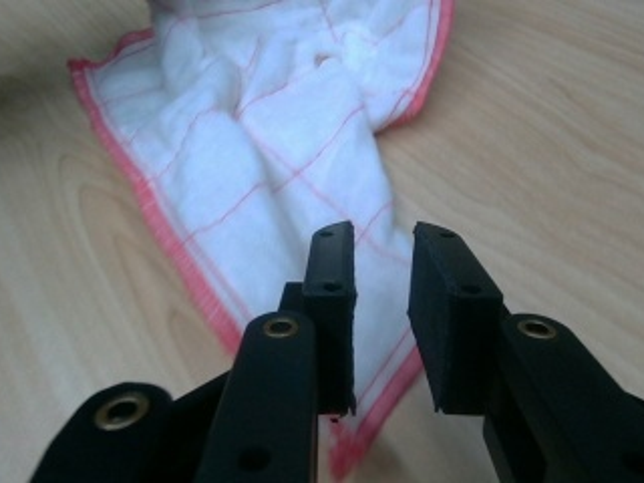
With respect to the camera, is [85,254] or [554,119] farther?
[554,119]

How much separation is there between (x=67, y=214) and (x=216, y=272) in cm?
8.8

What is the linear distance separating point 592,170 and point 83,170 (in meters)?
0.24

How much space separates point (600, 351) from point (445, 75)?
0.540ft

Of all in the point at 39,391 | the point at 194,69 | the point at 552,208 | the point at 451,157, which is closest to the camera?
the point at 39,391

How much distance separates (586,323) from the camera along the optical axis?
0.507 feet

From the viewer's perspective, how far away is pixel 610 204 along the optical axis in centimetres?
18.4

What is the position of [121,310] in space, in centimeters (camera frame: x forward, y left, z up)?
(17.3, 7.8, -2.7)

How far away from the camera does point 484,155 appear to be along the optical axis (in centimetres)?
20.5

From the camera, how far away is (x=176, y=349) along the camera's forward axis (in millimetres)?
162

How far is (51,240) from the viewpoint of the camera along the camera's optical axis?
0.645 ft

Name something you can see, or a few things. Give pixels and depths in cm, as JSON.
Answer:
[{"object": "cloth", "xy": [254, 141], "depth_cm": 20.2}]

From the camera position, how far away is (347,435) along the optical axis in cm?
13.9

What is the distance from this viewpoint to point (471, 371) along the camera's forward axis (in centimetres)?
7.7

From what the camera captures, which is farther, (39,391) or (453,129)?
(453,129)

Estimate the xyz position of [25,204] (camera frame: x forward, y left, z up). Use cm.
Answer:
(21.1, 13.9, 1.8)

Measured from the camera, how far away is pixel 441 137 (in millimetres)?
215

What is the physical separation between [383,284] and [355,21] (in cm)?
16.1
